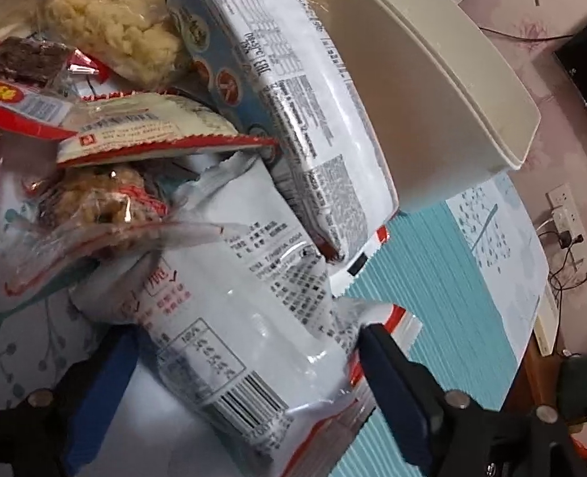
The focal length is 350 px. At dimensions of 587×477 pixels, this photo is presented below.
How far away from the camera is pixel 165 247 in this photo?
0.319 ft

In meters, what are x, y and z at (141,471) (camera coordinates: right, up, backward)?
(-0.054, -0.088, -0.100)

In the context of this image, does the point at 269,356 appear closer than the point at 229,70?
Yes

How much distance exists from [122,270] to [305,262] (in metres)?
0.059

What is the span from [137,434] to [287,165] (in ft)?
0.386

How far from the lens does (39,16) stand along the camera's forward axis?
115 millimetres

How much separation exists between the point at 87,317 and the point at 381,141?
0.569 ft

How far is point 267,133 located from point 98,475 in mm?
147

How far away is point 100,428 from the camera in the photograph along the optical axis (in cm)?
7.0

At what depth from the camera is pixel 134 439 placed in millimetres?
104

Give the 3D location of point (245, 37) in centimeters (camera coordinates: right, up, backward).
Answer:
(-1.6, 7.6, -11.6)

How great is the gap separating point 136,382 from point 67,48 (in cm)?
14.9

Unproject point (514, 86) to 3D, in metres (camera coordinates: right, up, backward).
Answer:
(0.246, 0.160, -0.296)

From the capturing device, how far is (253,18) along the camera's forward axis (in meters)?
0.119

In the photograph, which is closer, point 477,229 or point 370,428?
point 370,428

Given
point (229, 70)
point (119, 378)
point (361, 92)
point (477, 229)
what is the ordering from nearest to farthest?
point (119, 378) → point (229, 70) → point (361, 92) → point (477, 229)

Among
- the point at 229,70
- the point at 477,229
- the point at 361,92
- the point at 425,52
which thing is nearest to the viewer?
the point at 229,70

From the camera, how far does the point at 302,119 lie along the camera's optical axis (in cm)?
12.8

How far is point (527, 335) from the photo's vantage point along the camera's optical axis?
279 mm

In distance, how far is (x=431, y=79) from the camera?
152 mm

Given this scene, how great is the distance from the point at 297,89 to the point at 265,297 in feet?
0.264

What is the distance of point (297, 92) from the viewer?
0.128 meters

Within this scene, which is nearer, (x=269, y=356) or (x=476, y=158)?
(x=269, y=356)
